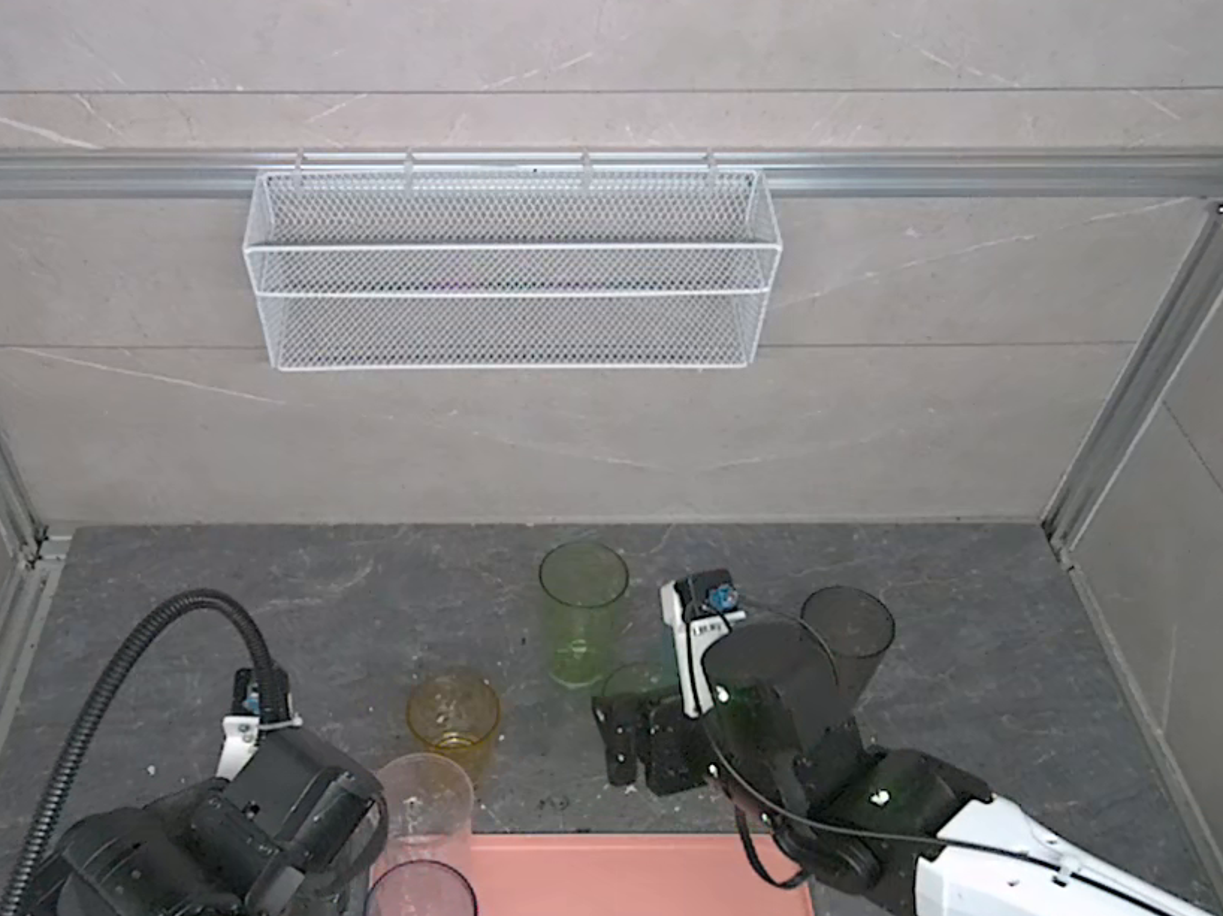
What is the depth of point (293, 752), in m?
0.521
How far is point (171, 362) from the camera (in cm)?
110.1
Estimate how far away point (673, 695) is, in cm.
72.6
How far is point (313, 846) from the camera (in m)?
0.534
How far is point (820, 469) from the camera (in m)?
1.221
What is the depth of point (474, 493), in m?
1.234
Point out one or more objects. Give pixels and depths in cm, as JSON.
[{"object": "dark grey plastic cup", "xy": [846, 643], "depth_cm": 94.2}]
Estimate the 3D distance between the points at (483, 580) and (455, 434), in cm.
16.1
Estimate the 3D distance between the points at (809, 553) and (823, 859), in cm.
68.4
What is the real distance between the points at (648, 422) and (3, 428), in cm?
69.4
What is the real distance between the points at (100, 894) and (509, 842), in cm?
56.5
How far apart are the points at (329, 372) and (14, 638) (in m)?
0.447
